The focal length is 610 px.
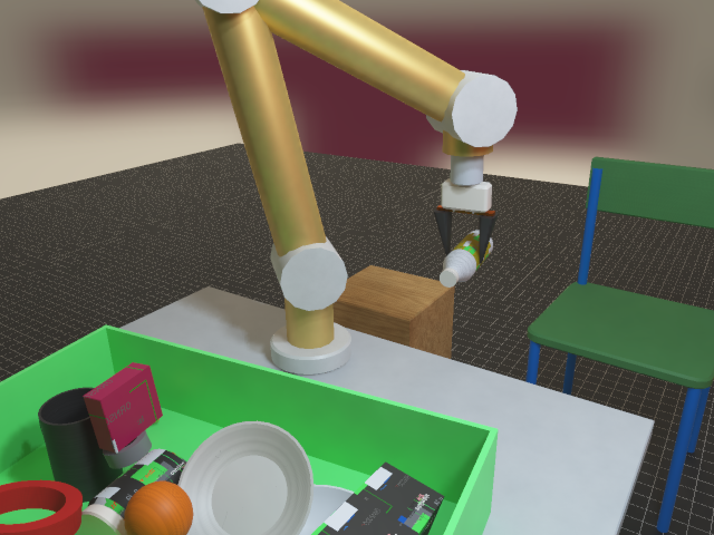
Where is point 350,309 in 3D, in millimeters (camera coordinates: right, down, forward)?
(-18, 124, 1801)

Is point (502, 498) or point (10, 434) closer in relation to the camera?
point (502, 498)

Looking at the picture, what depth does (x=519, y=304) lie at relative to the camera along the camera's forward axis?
2796mm

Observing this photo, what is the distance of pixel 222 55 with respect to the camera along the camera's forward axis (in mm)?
833

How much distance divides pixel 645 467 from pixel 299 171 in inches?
57.78

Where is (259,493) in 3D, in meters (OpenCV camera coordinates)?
(-0.104, 0.242, 0.648)

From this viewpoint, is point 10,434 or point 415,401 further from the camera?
point 415,401

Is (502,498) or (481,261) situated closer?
(502,498)

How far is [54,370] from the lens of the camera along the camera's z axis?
2.759 feet

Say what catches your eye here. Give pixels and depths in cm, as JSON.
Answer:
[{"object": "plate", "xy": [249, 482], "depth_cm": 65.6}, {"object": "mug", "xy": [75, 444], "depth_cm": 70.9}, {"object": "bottle", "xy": [463, 260], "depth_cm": 103.1}, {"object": "box", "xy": [123, 407], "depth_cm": 70.1}]

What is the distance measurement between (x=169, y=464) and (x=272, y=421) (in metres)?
0.172

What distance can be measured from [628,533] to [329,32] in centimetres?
143.4

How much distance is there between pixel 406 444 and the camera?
2.404 feet

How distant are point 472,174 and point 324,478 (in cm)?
52.6

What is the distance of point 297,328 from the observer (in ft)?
3.300

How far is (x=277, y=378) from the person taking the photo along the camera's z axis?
0.790 metres

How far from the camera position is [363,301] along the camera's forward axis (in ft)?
5.935

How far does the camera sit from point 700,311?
5.550 feet
